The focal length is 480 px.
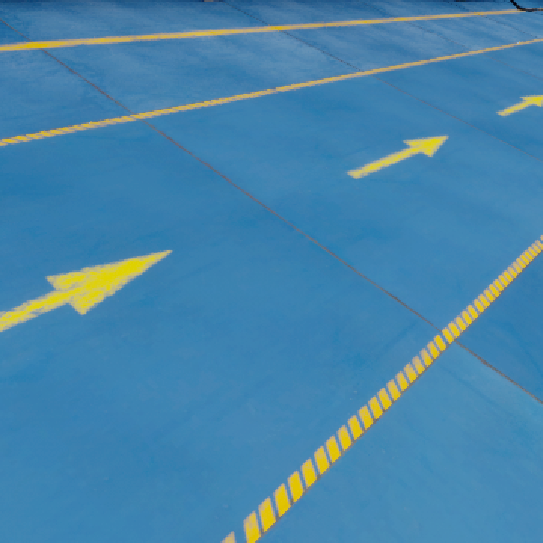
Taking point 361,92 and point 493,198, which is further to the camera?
point 361,92

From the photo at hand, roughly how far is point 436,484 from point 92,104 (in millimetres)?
4907

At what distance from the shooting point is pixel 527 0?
17.1 m

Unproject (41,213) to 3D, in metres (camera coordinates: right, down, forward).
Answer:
(-1.68, -0.43, 3.94)

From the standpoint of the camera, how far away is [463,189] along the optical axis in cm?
518

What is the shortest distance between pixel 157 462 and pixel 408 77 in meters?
7.33

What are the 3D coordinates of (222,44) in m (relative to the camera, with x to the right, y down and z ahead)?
(-0.66, -3.39, 7.53)

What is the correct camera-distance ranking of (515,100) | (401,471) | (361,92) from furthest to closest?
1. (515,100)
2. (361,92)
3. (401,471)

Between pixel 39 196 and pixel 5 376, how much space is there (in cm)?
174

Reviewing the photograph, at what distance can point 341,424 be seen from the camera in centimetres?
277

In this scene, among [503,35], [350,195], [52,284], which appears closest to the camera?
[52,284]

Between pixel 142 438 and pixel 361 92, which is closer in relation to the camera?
pixel 142 438

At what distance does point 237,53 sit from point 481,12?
32.8ft

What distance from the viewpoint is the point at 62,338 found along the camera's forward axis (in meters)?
3.06

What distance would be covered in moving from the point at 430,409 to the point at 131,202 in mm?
2850

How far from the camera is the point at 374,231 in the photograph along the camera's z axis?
4318 millimetres

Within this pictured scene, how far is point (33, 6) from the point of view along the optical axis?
7406 millimetres

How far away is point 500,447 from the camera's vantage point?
2739 mm

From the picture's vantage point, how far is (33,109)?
203 inches

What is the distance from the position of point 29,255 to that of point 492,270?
143 inches

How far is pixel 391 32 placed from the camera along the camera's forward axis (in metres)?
9.88

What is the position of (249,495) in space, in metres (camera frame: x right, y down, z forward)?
(-0.09, 1.12, 2.42)

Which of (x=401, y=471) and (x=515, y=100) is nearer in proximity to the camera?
(x=401, y=471)
